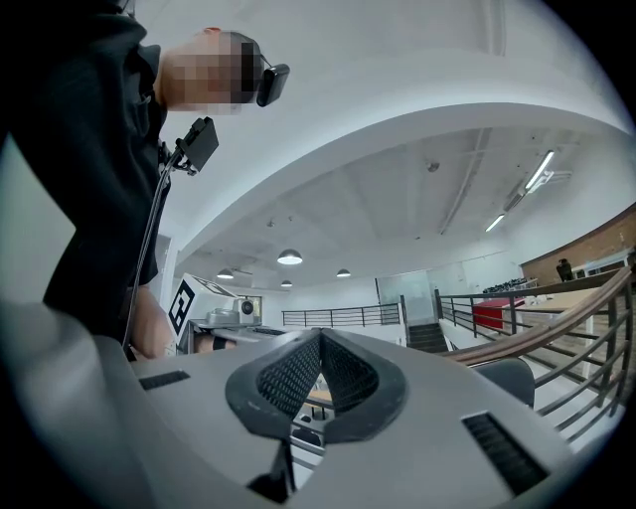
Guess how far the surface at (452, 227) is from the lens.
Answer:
approx. 430 centimeters
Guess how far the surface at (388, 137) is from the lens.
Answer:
approx. 76 centimeters
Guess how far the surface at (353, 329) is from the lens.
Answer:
approx. 581 centimeters
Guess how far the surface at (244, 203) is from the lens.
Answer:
approx. 126 centimeters
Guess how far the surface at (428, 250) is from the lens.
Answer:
approx. 500 centimeters
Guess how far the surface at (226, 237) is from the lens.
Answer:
approx. 393 centimeters
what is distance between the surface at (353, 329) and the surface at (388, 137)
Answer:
approx. 642 centimeters
